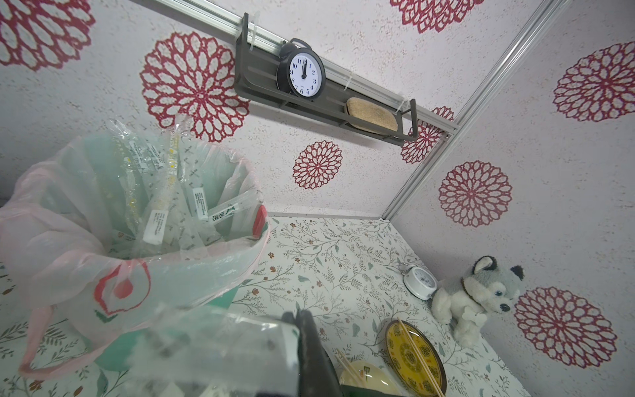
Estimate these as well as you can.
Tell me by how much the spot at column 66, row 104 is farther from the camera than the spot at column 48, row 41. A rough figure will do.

0.05 m

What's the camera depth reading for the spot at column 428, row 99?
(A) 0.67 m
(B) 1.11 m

A

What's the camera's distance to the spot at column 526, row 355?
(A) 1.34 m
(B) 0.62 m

B

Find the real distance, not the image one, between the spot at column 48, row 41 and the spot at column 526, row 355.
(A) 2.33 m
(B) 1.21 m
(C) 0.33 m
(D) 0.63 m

B

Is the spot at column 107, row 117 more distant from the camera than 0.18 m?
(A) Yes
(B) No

A

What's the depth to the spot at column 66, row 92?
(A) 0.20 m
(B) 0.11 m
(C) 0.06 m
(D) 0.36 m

D

